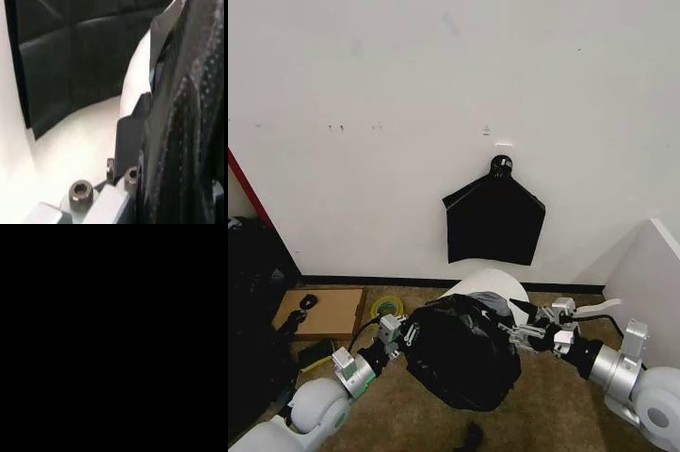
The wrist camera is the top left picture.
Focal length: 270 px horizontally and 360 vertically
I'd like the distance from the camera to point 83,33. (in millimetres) 423
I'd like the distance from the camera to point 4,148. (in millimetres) 439
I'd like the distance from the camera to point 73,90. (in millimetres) 446
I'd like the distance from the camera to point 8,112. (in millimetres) 427
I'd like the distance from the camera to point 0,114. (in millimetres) 420
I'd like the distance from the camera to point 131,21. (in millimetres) 468
